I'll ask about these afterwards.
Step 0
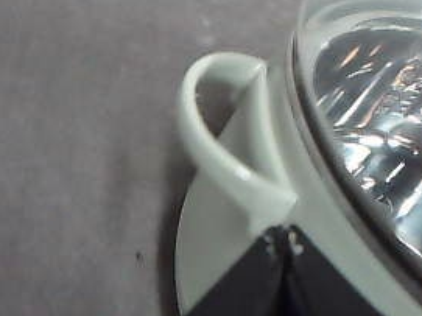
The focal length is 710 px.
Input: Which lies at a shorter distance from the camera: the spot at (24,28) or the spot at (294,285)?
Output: the spot at (294,285)
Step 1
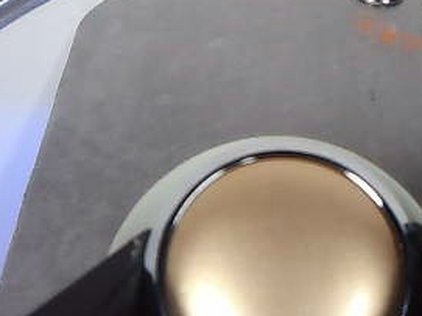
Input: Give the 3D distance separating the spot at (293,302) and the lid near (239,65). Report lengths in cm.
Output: about 61.1 cm
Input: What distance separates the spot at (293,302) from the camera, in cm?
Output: about 10.6 cm
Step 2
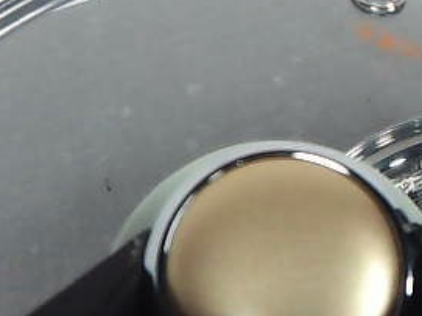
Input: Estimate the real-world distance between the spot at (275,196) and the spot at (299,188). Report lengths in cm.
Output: about 0.4 cm
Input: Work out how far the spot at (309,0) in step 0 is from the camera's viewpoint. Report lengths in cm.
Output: about 29.0 cm
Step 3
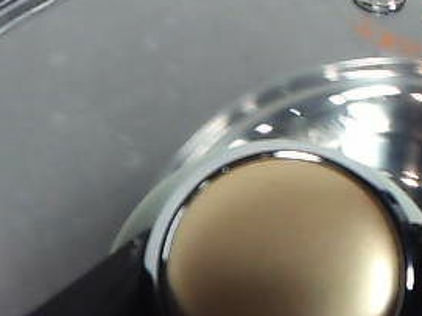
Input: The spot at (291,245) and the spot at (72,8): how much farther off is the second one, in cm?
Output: about 8.6 cm
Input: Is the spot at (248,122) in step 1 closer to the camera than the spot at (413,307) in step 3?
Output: no
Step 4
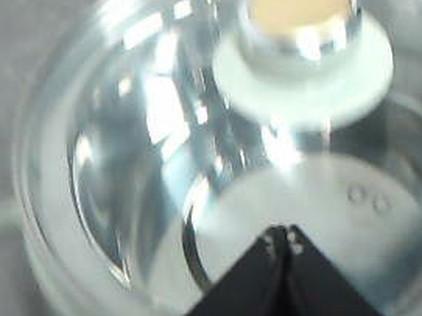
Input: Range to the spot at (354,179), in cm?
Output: about 40.4 cm
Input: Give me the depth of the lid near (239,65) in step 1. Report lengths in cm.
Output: about 70.6 cm
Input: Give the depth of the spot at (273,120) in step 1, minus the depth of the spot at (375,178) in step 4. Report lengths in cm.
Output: 22.8 cm
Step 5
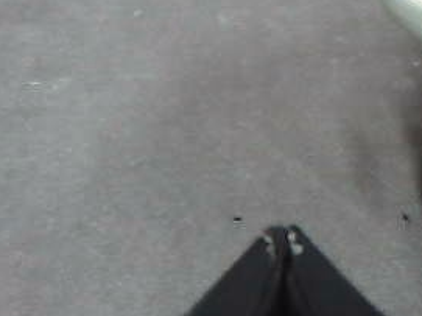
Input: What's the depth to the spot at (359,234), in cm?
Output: about 29.9 cm
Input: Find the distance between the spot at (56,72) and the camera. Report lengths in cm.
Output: about 41.8 cm
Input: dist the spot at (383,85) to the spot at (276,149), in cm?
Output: about 8.5 cm
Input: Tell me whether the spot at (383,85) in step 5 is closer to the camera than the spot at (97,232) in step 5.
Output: no
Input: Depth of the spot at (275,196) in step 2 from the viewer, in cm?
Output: about 11.2 cm
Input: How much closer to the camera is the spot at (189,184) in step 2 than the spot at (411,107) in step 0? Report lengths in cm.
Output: 26.0 cm
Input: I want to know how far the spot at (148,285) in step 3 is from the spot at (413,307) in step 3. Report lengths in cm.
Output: about 4.2 cm
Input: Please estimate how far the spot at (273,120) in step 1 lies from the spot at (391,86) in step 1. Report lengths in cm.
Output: about 10.9 cm
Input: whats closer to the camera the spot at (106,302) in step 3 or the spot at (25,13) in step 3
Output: the spot at (106,302) in step 3
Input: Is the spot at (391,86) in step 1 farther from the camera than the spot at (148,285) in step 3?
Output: yes
